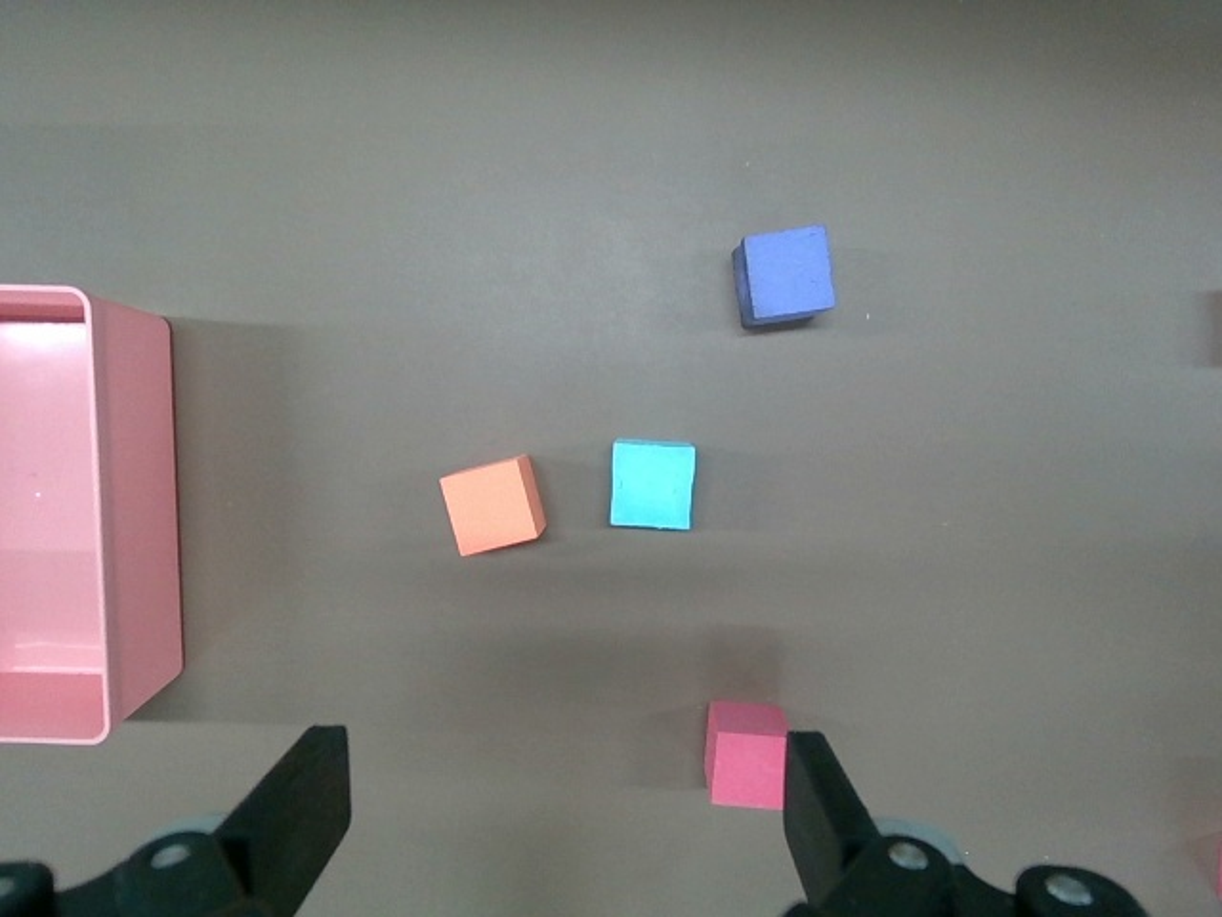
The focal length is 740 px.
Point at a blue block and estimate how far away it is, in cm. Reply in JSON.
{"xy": [652, 472], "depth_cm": 53.9}
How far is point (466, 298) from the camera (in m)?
0.588
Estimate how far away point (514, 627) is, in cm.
61.5
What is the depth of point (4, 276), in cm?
59.5
